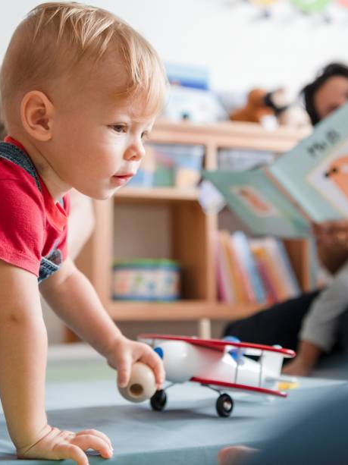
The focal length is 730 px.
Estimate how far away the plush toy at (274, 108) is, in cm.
244.7
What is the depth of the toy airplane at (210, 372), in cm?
88.9
